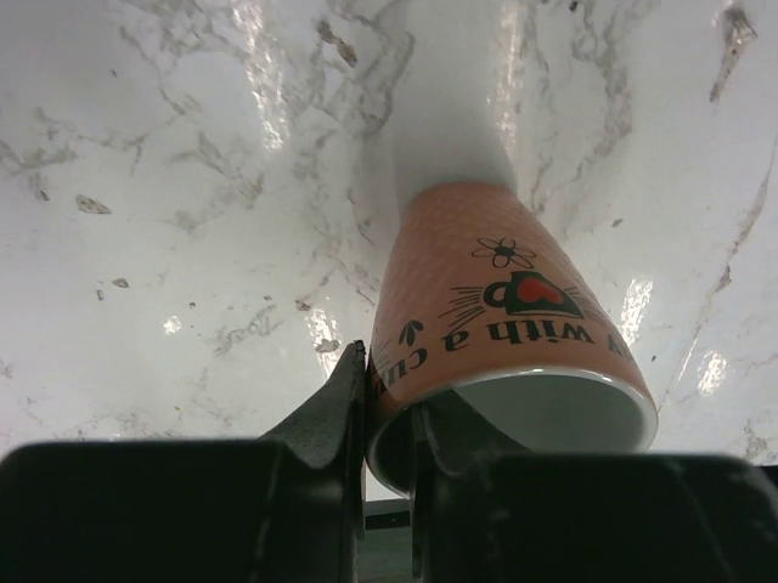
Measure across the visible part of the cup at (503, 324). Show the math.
Physical size ≈ 5.5 cm
Edge pixels: (371, 348), (601, 307)
Apparent size = sqrt((601 - 371)^2 + (348 - 307)^2) = 234 px
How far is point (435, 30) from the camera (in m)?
0.14
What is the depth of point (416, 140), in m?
0.16
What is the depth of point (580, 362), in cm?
9.2
